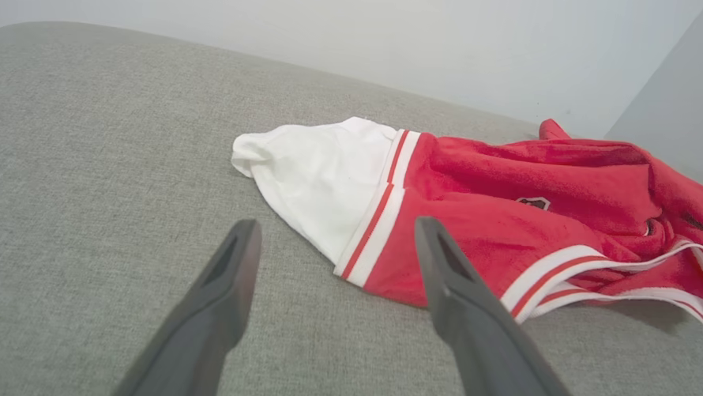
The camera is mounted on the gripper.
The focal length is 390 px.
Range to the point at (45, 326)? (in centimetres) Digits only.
16.4
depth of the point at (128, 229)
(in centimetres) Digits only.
20.6
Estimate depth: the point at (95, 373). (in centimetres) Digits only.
15.9
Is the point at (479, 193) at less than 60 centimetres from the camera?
yes
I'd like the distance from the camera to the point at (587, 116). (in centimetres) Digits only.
71.8
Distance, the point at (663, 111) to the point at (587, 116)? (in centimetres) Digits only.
15.0
